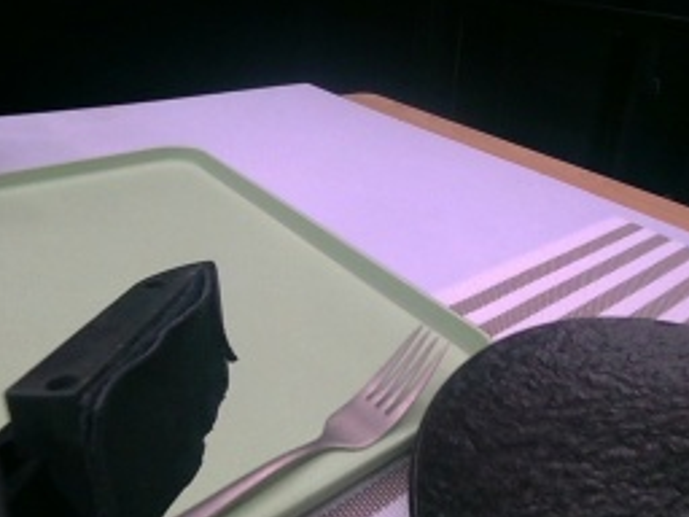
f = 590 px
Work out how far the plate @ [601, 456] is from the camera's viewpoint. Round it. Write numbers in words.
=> eight inches
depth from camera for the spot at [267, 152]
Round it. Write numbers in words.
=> twenty-two inches
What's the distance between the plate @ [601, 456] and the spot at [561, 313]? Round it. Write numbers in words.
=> four inches
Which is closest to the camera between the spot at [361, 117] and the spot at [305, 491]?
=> the spot at [305, 491]
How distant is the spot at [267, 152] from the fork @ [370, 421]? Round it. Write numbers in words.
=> fourteen inches
